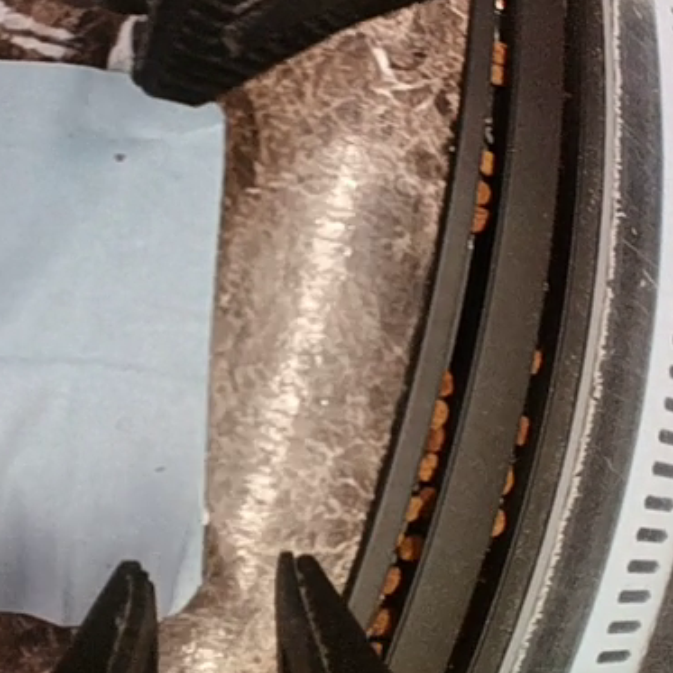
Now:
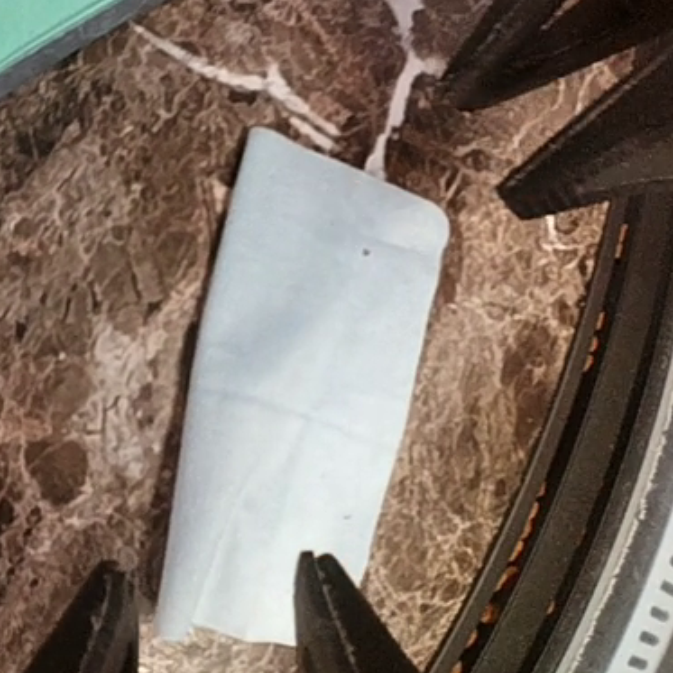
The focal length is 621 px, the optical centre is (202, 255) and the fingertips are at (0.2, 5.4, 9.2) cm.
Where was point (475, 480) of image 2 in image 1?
[336, 395]
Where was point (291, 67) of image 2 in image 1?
out of view
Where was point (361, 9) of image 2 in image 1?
out of view
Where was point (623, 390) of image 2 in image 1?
[539, 242]
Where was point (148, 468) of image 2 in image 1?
out of view
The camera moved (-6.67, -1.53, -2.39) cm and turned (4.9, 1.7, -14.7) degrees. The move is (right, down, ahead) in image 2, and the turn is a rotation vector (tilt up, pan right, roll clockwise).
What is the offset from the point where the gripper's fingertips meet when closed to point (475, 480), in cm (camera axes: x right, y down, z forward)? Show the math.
In image 1: (336, 395)
Lens distortion: too large to triangulate
Depth by eye ≈ 17.0 cm
Right of the camera ≈ 8.4 cm
Down from the camera ≈ 7.0 cm
Offset = (right, down, depth) − fingertips = (8.4, 7.0, 17.0) − (0.2, 5.4, 9.2) = (8.2, 1.6, 7.8) cm
Between the fingers? no
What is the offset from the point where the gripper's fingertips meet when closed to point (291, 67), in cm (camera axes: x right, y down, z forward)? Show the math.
In image 1: out of view, so can't triangulate
Depth by eye ≈ 18.4 cm
Right of the camera ≈ 2.7 cm
Down from the camera ≈ -5.8 cm
Offset = (right, down, depth) − fingertips = (2.7, -5.8, 18.4) − (0.2, 5.4, 9.2) = (2.5, -11.2, 9.2) cm
Between the fingers? no
